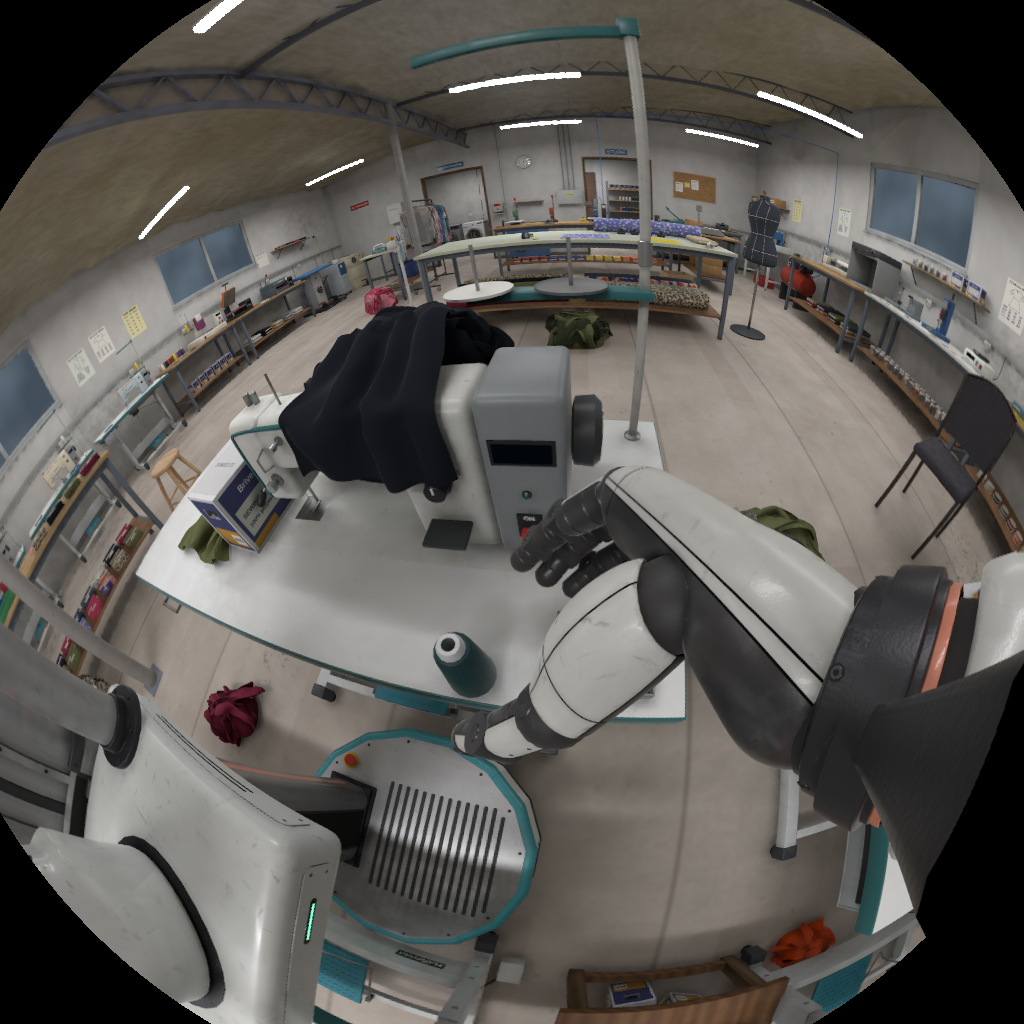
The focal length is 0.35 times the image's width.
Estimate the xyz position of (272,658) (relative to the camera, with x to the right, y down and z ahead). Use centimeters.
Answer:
(-101.3, 61.9, 118.9)

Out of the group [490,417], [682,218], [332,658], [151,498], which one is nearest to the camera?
[490,417]

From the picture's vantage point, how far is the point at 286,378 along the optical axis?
3.271 metres

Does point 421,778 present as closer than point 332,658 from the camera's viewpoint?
No

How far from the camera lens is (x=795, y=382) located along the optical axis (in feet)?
6.962

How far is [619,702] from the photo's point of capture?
0.327 ft

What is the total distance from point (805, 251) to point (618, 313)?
4.145 meters

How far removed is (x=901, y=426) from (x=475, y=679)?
3758 millimetres

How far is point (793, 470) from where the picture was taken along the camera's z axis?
1.526m

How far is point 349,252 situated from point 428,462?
938.9 centimetres

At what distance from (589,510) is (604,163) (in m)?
11.045

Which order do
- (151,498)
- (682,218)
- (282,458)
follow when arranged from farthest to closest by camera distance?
1. (682,218)
2. (151,498)
3. (282,458)

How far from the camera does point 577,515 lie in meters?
0.198

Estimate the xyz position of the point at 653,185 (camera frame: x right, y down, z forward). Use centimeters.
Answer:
(273.7, -631.6, 447.6)

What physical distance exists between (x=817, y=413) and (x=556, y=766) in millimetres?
2709

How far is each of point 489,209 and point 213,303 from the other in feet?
18.060

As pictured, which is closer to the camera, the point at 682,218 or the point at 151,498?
the point at 151,498

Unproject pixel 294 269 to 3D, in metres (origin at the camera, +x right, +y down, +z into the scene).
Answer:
(-4.407, -4.913, 5.128)

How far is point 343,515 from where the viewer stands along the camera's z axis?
59.7 cm

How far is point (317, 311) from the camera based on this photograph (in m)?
5.516

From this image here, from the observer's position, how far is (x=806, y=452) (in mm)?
1603

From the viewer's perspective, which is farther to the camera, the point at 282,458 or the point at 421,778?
the point at 421,778

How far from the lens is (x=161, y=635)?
1.266 metres
